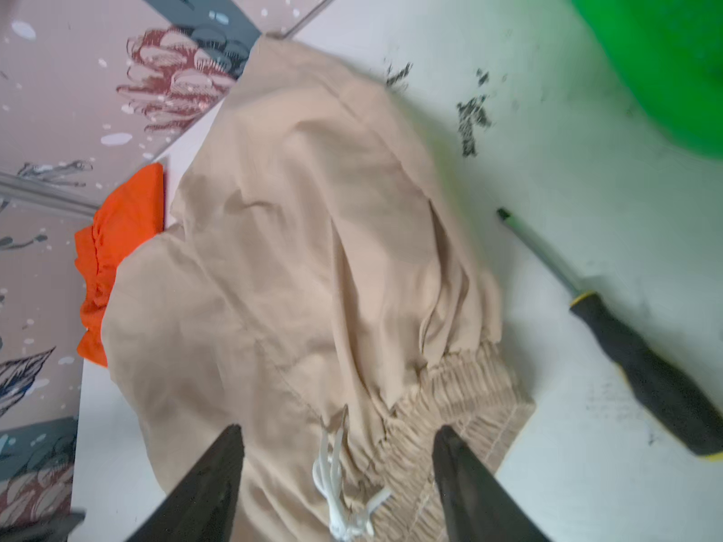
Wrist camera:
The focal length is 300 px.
Between the point at (170, 26) and the point at (315, 169), the one that lies farther from the camera is the point at (170, 26).
In this image, the depth of the point at (490, 26) is roughly 252 millimetres.
The picture puts the point at (459, 58) at a depth of 262 millimetres.
The camera is separated from the point at (122, 140) by 555 millimetres.
Relative to the camera, the point at (129, 476) sits at a depth of 453 millimetres.
The range from the camera to the point at (363, 145) is 300 millimetres.
The point at (490, 26) and the point at (315, 169) are 183 millimetres apart.
